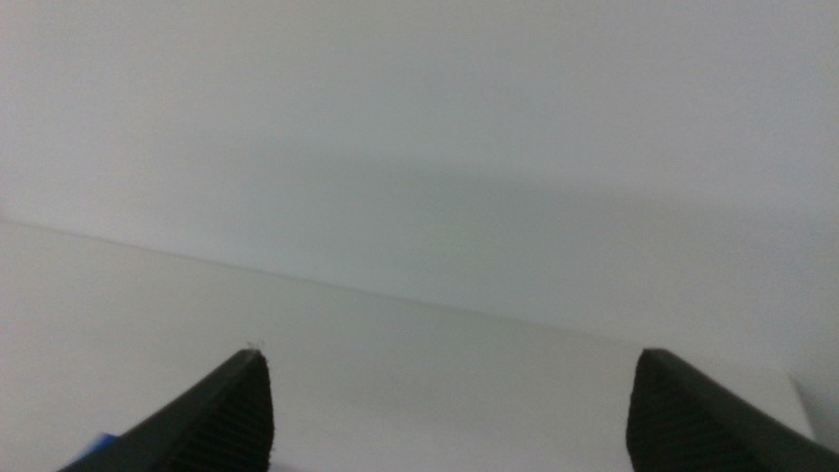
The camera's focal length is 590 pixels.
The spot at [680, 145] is 0.222 meters above the table.
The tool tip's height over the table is 0.298 meters.
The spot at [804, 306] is 0.083 meters above the table.
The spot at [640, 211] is 0.154 meters above the table.
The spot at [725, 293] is 0.082 meters above the table.
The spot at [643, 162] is 0.202 meters above the table.
